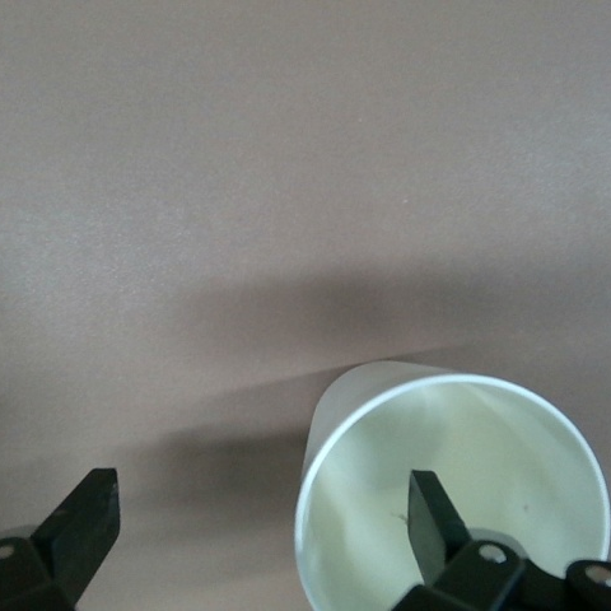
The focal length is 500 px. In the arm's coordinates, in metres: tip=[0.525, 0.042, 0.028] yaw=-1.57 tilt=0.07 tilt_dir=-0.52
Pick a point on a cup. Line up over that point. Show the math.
Cup: pixel (517, 470)
Going straight down, the gripper lands at: (265, 463)
Gap right in the image ≈ 0.085 m
Gap up in the image ≈ 0.007 m
Image right, in the arm's axes = (cos(yaw), sin(yaw)) = (cos(-1.57), sin(-1.57)) = (0.001, -1.000)
Image up, in the arm's axes = (-sin(yaw), cos(yaw)) = (1.000, 0.001)
Move = gap right × image right + gap up × image up = 0.085 × (0.001, -1.000) + 0.007 × (1.000, 0.001) = (0.007, -0.085) m
New position = tip + move = (0.525, 0.042) + (0.007, -0.085) = (0.532, -0.043) m
Distance to move = √(0.007² + (-0.085)²) = 0.085 m
Lined up already (within 0.02 m)? 0.085 ≥ 0.02, so no
